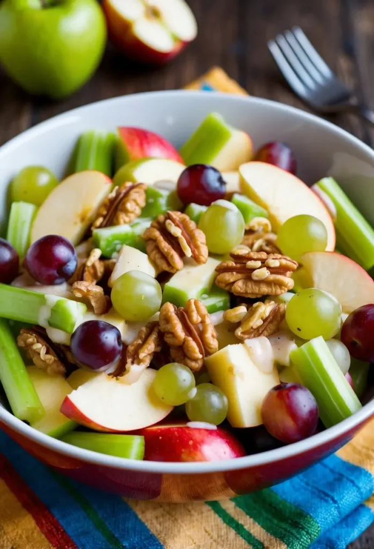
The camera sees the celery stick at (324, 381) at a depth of 0.449 m.
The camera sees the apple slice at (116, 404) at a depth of 0.446 m.
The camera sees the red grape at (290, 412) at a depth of 0.430 m.
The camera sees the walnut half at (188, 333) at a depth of 0.458 m.
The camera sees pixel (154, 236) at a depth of 0.496 m.
